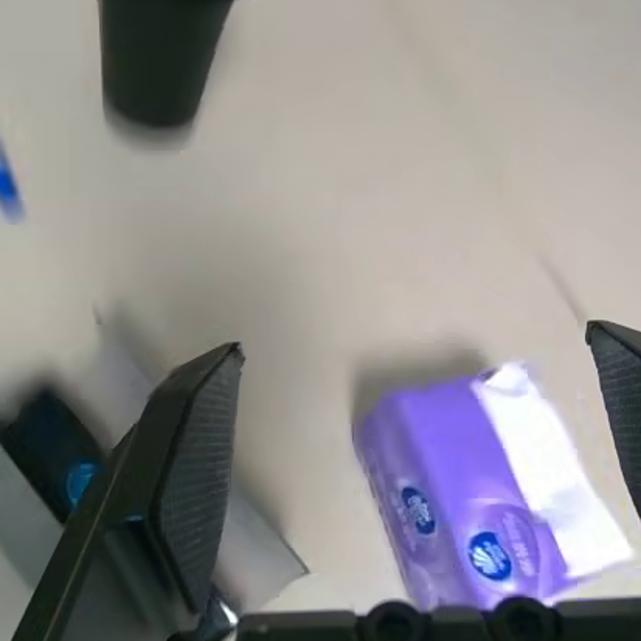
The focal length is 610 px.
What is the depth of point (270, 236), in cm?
39.9
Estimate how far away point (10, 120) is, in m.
0.366
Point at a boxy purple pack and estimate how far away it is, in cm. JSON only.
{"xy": [480, 495], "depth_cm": 29.1}
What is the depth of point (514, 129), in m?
0.554
